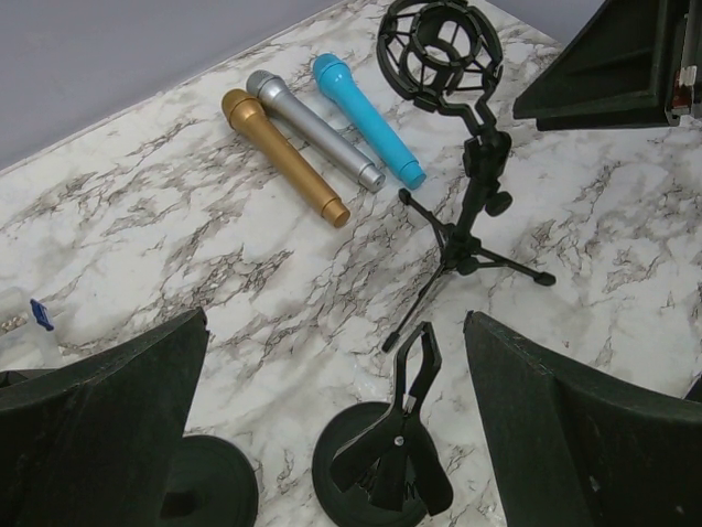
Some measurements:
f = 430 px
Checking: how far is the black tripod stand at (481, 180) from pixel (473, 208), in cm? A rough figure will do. 4 cm
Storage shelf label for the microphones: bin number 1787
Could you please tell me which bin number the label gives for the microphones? The label gives bin number 1787 for the microphones.
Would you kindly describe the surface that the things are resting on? They are resting on a white surface with a grey and brown marble pattern.
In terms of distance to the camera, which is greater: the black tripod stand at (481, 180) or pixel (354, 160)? Pixel (354, 160)
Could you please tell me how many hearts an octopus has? An octopus has three hearts.
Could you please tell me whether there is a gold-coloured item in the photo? Yes, there is a gold-coloured item in the photo.
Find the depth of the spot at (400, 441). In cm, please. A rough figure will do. 18 cm
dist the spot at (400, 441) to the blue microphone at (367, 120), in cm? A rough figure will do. 45 cm
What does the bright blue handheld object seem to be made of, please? Probably plastic
